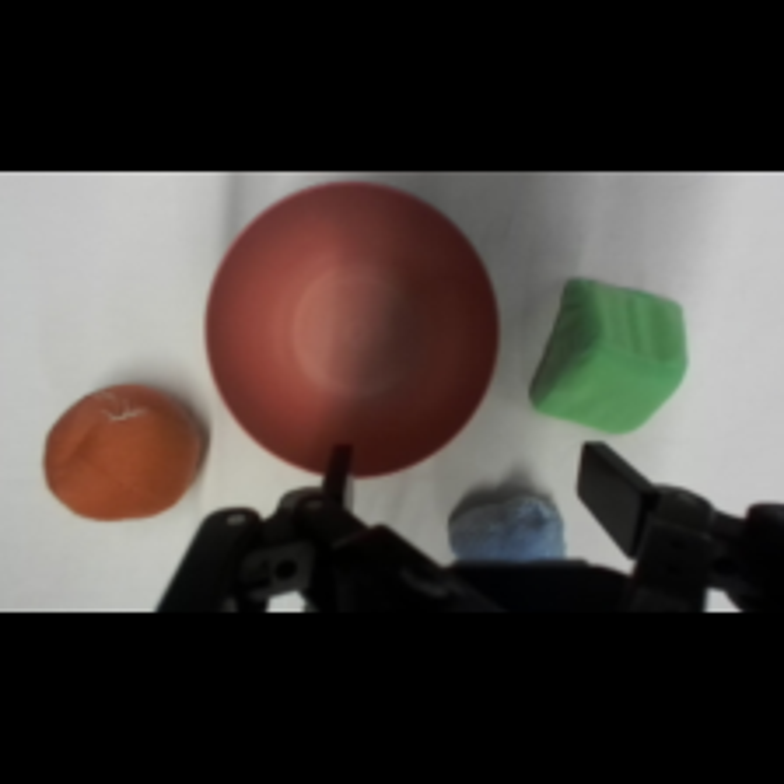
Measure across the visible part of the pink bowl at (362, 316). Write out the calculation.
Actual span ~ 17.5 cm
Opposite edges: (208, 330), (498, 330)
Span in the image = 498 - 208 = 290 px
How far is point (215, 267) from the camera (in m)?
0.303
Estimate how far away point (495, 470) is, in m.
0.326
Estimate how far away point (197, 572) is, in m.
0.085
